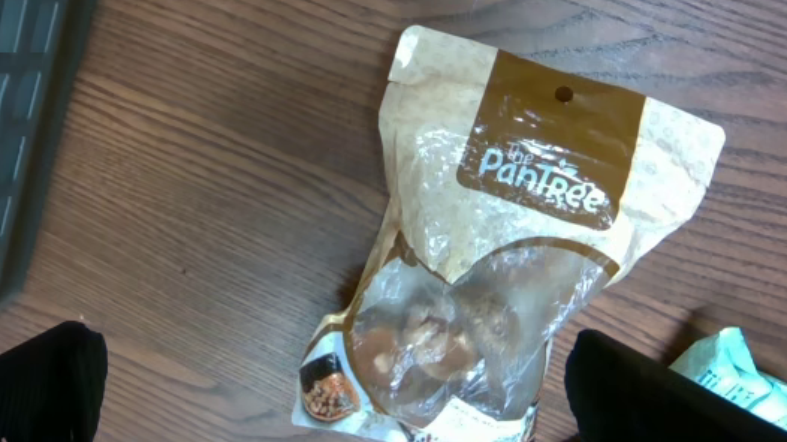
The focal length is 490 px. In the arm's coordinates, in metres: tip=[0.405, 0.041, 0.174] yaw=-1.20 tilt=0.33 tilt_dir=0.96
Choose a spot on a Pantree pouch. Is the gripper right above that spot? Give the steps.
Pantree pouch: at (549, 170)
Spot straight below the gripper: (387, 192)
Gap right in the picture ~ 0.072 m
Gap up in the picture ~ 0.018 m
Picture right, in the arm's axes = (cos(yaw), sin(yaw)) = (cos(-1.20), sin(-1.20)) = (0.362, -0.932)
Picture up, in the arm's axes = (-sin(yaw), cos(yaw)) = (0.932, 0.362)
Move = gap right * picture right + gap up * picture up = 0.072 * (0.362, -0.932) + 0.018 * (0.932, 0.362) = (0.043, -0.061) m
New position = tip + move = (0.405, 0.041) + (0.043, -0.061) = (0.448, -0.020) m
Length of the move = sqrt(0.043**2 + (-0.061)**2) = 0.075 m
Lined up (within 0.02 m)? 0.075 >= 0.02, so no
